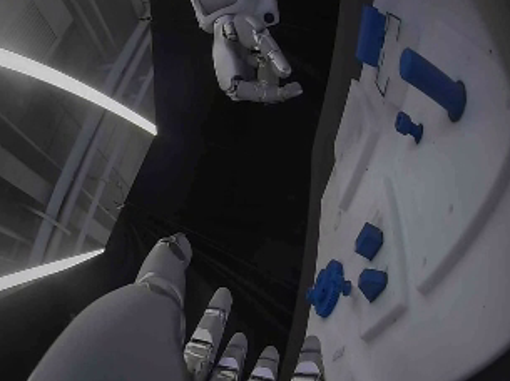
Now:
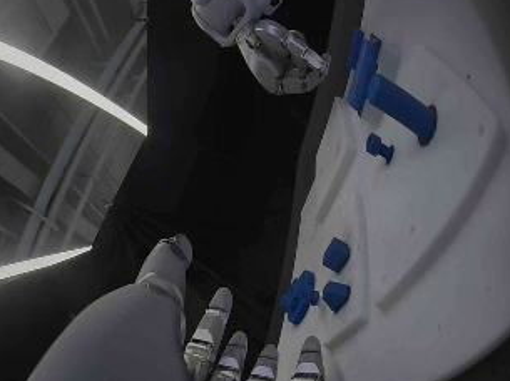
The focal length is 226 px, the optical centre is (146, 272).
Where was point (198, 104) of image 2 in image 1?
[206, 100]
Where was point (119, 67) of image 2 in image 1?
[125, 68]
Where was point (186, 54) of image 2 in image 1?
[192, 50]
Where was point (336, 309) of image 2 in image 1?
[373, 298]
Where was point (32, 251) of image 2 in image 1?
[45, 256]
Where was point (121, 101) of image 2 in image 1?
[128, 102]
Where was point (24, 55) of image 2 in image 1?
[29, 62]
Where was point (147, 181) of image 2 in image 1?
[159, 180]
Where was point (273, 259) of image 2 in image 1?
[289, 253]
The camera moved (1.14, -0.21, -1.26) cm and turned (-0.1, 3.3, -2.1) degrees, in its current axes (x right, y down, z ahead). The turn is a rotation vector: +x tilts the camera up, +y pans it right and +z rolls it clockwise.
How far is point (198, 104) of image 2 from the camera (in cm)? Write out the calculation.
In image 1: (206, 100)
Lens distortion: too large to triangulate
Depth: about 137.8 cm
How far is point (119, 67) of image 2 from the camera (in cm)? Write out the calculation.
In image 1: (125, 68)
Lens distortion: too large to triangulate
Depth: about 240.7 cm
